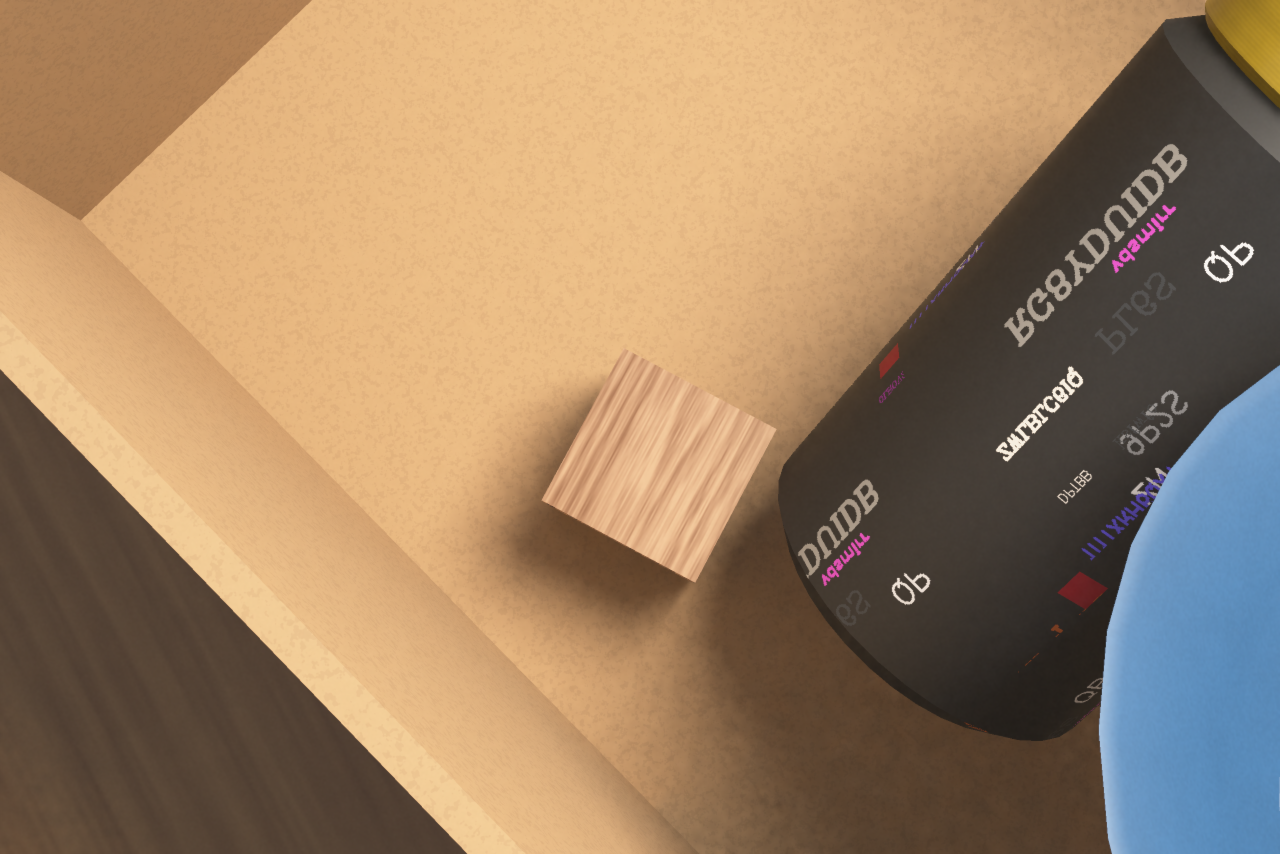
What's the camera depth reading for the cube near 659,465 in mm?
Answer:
~350 millimeters
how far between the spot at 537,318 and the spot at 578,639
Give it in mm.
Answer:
~77 millimeters
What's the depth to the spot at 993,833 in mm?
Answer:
~379 millimeters
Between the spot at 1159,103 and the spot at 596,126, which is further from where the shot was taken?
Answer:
the spot at 596,126
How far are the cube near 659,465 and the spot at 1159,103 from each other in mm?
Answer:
~128 millimeters
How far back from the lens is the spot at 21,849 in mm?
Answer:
~383 millimeters
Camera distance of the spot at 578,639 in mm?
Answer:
~383 millimeters
